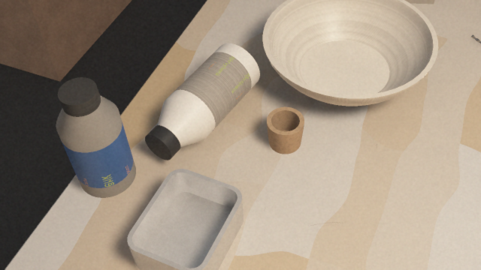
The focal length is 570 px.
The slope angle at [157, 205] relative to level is 89°.
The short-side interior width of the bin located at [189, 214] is 0.060 m.
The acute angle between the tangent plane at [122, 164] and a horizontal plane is 90°.
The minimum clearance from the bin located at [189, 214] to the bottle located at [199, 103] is 0.022 m.
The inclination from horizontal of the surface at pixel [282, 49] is 49°.
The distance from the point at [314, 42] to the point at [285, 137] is 0.153 m.
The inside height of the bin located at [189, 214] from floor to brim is 0.028 m.
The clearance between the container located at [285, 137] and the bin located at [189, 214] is 0.069 m.
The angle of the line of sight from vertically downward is 40°.
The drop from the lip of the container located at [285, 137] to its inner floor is 0.025 m.
